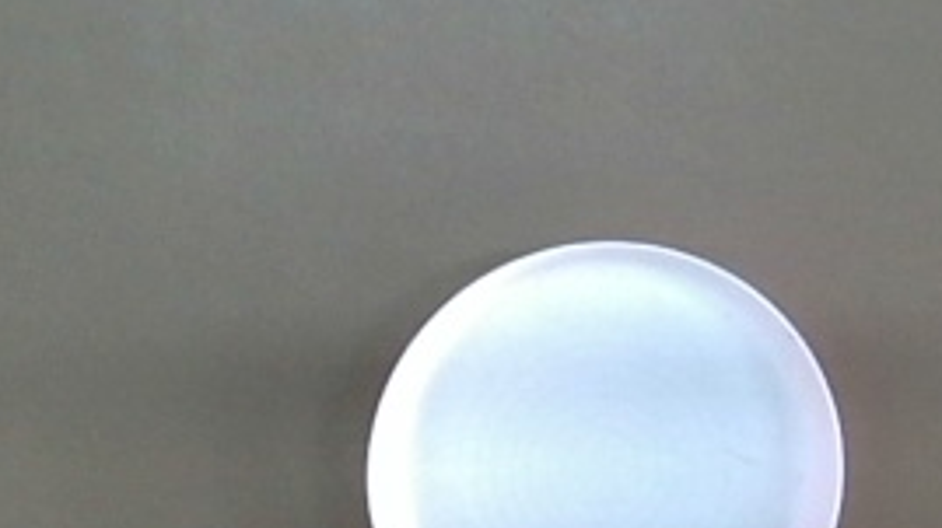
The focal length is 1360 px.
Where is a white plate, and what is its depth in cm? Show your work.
Location: (607, 456)
Edge pixels: (369, 472), (842, 472)
Size in the image = 842 - 369 = 473 px
Actual size ≈ 18.4 cm
Depth = focal length · actual size / size in the image = 1360 · 18.4 / 473 = 52.9 cm
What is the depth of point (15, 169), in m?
0.516
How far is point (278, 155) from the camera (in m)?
0.518
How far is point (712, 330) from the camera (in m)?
0.530
